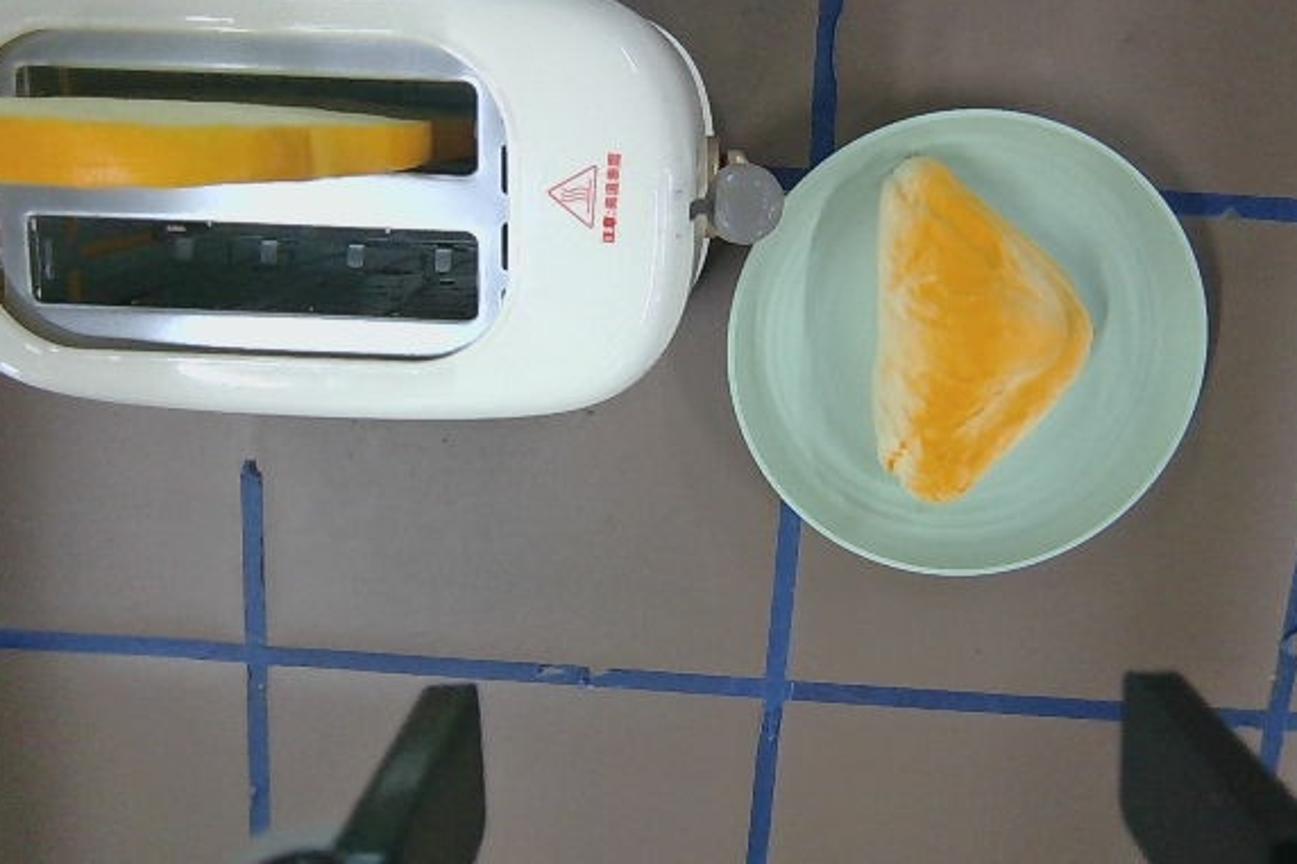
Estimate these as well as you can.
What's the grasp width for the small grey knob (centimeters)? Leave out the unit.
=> 2.5
